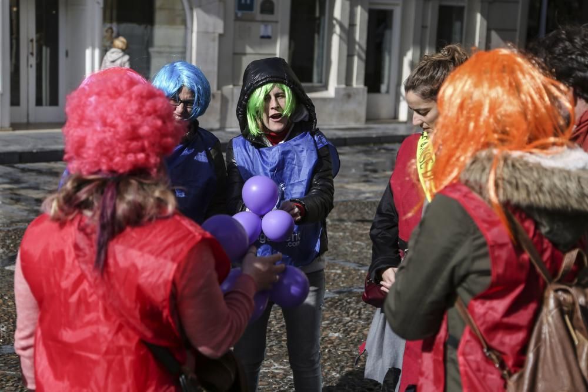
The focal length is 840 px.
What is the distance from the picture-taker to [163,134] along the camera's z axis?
2.10 metres

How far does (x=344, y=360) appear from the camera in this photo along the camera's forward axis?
4793 millimetres

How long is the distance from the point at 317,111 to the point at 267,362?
12.4m

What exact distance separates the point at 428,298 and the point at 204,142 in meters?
1.58

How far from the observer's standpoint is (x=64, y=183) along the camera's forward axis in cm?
213

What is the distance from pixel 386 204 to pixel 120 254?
150 cm

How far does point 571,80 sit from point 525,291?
93cm

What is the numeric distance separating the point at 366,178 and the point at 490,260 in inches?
376

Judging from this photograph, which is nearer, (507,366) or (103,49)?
(507,366)

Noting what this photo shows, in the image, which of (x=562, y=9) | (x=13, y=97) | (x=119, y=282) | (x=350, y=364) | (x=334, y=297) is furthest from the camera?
(x=562, y=9)

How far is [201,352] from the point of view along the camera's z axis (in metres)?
2.10

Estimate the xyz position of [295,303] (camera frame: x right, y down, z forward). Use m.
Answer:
(0.00, 0.33, 2.55)

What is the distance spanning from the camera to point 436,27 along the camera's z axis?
1903 centimetres

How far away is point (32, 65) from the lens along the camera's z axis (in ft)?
49.4

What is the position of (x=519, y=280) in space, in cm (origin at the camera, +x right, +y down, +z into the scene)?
(54, 20, 201)

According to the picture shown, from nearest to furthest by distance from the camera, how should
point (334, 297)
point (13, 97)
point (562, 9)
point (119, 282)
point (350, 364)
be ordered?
point (119, 282), point (350, 364), point (334, 297), point (13, 97), point (562, 9)

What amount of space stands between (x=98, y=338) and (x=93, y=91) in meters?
0.61

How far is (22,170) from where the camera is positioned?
11.3m

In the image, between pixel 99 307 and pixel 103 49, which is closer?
pixel 99 307

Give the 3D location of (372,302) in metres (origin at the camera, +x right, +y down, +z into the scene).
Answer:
(0.30, 0.41, 3.25)

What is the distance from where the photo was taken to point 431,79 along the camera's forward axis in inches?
122

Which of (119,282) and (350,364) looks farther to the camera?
(350,364)

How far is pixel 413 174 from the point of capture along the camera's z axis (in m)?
3.05
